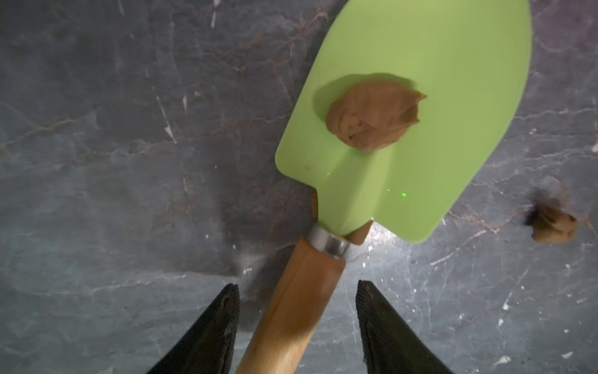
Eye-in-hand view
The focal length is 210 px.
From the camera, how far is the spot at (518, 62)?
A. 77 millimetres B. 112 millimetres
A. 77 millimetres
Quick check: how far is the hand trowel @ (461, 106) from the spot at (51, 112)?
A. 78 millimetres B. 154 millimetres C. 307 millimetres
B. 154 millimetres
how far away is the hand trowel @ (461, 106) from the camera in this shot
A. 42 millimetres B. 58 millimetres C. 82 millimetres
C. 82 millimetres
please estimate depth for the spot at (204, 18)
A. 7 millimetres B. 71 millimetres C. 15 millimetres D. 33 millimetres
B. 71 millimetres
Not the pixel distance, the real one: how far is the wooden handle @ (301, 307) from the spot at (518, 62)?
A. 554 millimetres B. 119 millimetres C. 257 millimetres
B. 119 millimetres
